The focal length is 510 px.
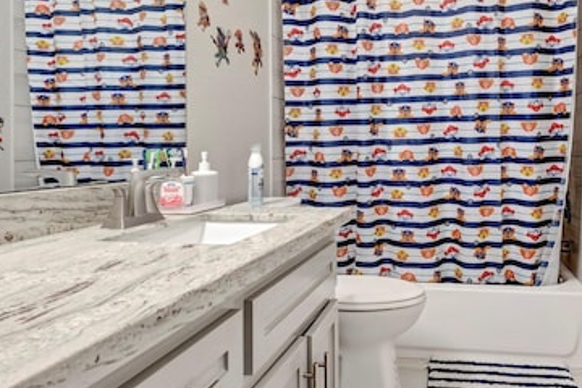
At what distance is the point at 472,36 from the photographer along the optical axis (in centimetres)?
227

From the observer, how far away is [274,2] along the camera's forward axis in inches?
99.6

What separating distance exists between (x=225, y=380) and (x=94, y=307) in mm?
287

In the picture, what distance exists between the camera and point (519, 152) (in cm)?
223

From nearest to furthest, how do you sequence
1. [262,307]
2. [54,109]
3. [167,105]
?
1. [262,307]
2. [54,109]
3. [167,105]

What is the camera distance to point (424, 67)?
2370 millimetres

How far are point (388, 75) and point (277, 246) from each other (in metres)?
1.72

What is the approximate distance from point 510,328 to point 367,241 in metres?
0.78

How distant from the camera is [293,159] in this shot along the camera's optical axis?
2611 mm

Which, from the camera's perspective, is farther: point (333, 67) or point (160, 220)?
point (333, 67)

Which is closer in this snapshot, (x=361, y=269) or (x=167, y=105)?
(x=167, y=105)

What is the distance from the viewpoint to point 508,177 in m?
2.27

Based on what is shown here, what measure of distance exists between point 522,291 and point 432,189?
620mm

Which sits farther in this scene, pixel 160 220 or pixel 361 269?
pixel 361 269

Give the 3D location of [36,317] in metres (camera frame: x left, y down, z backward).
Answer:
(0.26, 0.13, -0.61)

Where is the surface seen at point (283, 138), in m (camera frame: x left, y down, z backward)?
(0.03, -0.29, -2.69)

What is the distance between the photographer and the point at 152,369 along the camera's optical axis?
0.67 m

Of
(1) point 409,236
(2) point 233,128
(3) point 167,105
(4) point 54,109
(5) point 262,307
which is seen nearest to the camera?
(5) point 262,307

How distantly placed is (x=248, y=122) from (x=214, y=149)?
0.37 m

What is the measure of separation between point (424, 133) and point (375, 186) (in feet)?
1.18

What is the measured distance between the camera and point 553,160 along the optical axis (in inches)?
86.5

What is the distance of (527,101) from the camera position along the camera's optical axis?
7.24 ft

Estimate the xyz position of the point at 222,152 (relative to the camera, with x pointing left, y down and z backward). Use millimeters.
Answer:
(246, -159, -1994)
